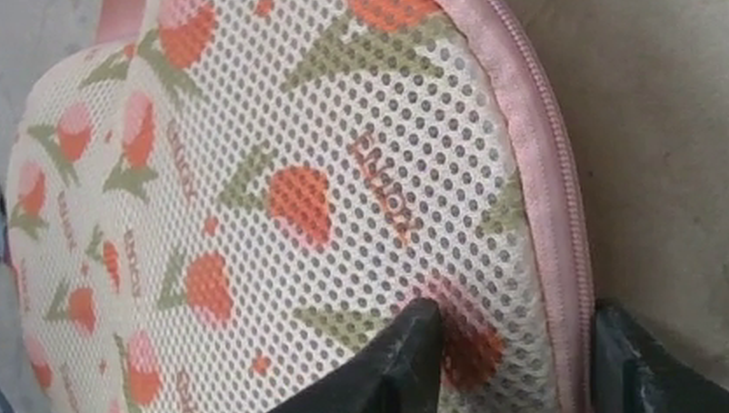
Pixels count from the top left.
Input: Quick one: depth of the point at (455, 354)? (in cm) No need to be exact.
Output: About 14 centimetres.
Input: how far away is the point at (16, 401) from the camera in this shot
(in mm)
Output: About 584 millimetres.
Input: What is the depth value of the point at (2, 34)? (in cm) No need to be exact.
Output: About 56 centimetres.
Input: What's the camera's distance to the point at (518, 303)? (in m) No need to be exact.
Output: About 0.13 metres.
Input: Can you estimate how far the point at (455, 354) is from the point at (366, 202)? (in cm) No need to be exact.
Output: About 3 centimetres.
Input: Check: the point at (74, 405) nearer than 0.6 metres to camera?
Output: Yes.
